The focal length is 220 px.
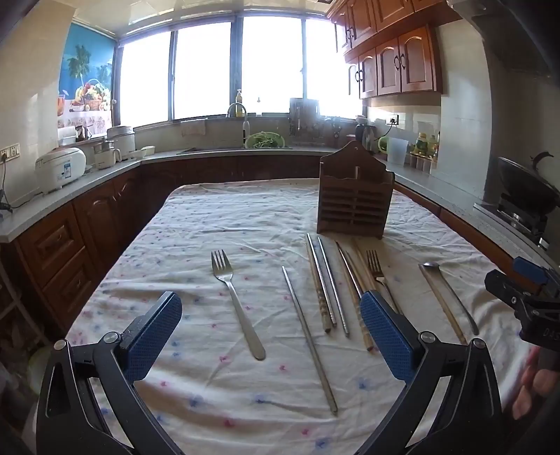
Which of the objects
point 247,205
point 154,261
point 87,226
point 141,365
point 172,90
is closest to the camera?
point 141,365

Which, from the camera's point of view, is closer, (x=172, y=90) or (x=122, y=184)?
(x=122, y=184)

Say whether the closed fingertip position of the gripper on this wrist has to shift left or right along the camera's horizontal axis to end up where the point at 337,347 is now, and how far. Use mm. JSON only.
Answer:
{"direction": "right", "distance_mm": 71}

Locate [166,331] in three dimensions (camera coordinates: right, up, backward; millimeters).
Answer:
(-48, -48, -85)

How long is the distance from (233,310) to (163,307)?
178 millimetres

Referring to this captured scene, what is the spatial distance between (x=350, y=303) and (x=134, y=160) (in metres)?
1.721

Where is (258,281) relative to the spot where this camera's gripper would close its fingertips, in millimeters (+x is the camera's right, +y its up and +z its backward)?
(-15, -40, -175)

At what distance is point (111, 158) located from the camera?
1.190 meters

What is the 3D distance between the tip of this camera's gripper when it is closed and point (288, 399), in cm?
11.2

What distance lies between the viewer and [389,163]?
1.105m

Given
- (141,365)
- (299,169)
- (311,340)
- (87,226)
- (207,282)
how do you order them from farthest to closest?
(299,169)
(87,226)
(207,282)
(311,340)
(141,365)

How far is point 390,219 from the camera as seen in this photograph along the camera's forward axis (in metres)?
0.496

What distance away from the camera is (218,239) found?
0.442m

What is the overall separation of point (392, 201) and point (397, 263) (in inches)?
15.55

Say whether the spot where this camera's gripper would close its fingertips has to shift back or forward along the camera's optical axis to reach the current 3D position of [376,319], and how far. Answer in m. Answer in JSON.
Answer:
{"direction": "back", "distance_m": 0.045}

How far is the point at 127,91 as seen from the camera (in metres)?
1.646

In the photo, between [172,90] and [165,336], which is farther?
[172,90]

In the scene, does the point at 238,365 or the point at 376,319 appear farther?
the point at 238,365

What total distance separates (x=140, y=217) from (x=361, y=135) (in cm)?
166.7

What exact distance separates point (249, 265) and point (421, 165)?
1204mm

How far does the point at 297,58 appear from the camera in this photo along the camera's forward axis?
1.682 metres

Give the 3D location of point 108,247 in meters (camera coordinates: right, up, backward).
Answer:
(-0.875, -0.095, -0.936)

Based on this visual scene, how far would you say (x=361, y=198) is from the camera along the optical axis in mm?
385

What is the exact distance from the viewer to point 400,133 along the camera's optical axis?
1392 millimetres

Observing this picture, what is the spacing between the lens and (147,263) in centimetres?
35.7

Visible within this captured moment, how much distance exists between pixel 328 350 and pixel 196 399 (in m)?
0.137

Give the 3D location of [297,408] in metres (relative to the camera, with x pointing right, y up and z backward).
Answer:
(0.024, -0.149, -0.132)
